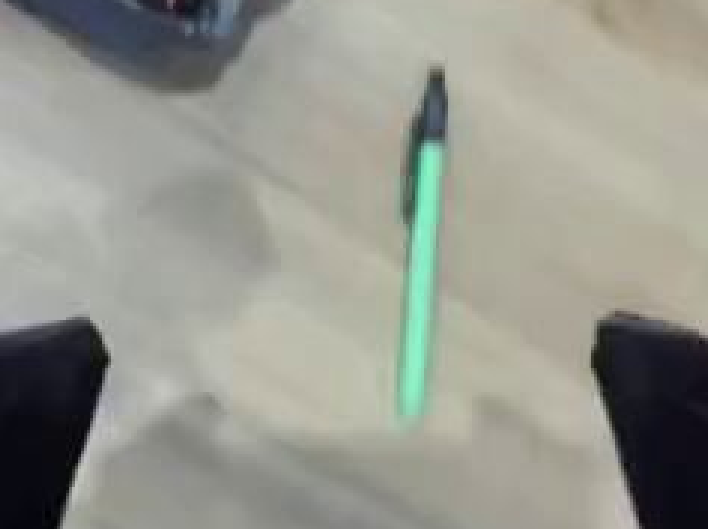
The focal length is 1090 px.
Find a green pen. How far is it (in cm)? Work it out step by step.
Position in the image: (431, 118)
Endpoints: (409, 423), (430, 74)
Size in the image = √((430 - 409)² + (423 - 74)²) = 350 px
Real size ≈ 14.2 cm
Distance from the camera = focal length × real size / size in the image = 1090 × 14.2 / 350 = 44.2 cm
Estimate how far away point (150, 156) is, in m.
0.432
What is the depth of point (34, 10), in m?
0.422
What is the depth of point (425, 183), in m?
0.439
